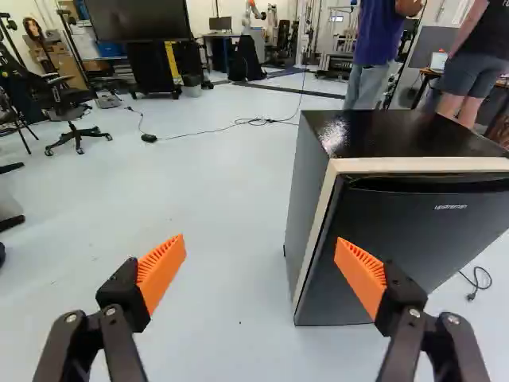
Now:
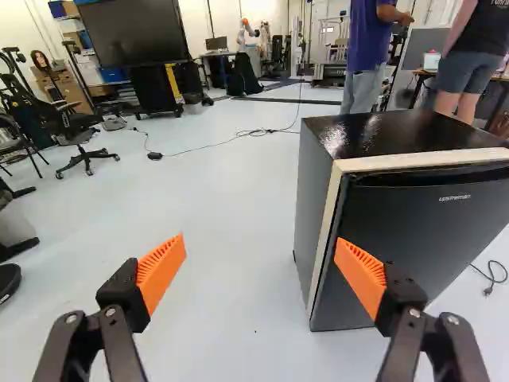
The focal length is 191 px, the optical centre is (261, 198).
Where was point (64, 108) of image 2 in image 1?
[55, 82]
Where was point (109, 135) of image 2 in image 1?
[102, 113]
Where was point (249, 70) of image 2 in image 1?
[252, 55]
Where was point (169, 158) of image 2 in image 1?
[164, 142]
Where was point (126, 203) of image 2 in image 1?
[116, 185]
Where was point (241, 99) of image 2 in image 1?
[242, 84]
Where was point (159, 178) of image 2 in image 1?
[152, 162]
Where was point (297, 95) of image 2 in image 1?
[300, 85]
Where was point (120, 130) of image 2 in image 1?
[114, 108]
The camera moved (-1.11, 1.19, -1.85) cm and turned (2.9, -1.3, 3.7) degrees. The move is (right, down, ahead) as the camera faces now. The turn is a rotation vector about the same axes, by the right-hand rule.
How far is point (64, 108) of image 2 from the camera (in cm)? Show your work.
Same point in image 1: (55, 82)
Lens distortion: too large to triangulate
Depth ~ 155.7 cm
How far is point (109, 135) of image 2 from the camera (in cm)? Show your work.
Same point in image 1: (102, 113)
Lens distortion: small
Without the rotation = (102, 113) rotated by (-2.9, 1.3, -3.7) degrees = (108, 136)
Shift in x = 108 - 109 = -1 px, too small to triangulate
Depth ~ 314.9 cm
